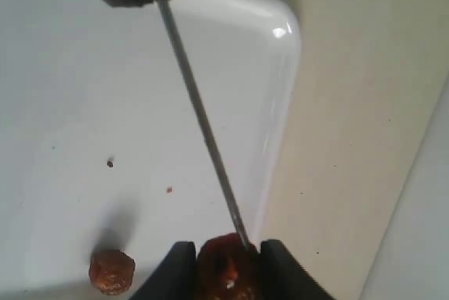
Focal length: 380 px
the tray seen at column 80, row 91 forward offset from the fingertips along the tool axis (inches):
3.5
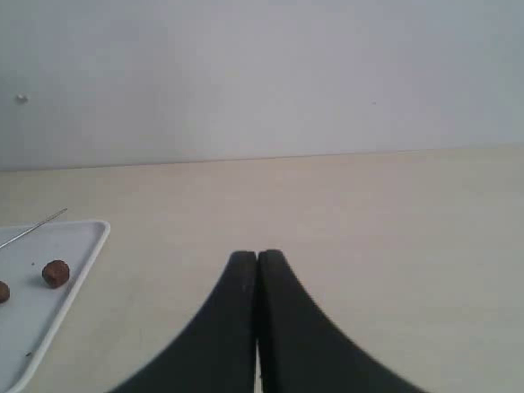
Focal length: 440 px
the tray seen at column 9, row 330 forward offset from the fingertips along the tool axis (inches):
8.8
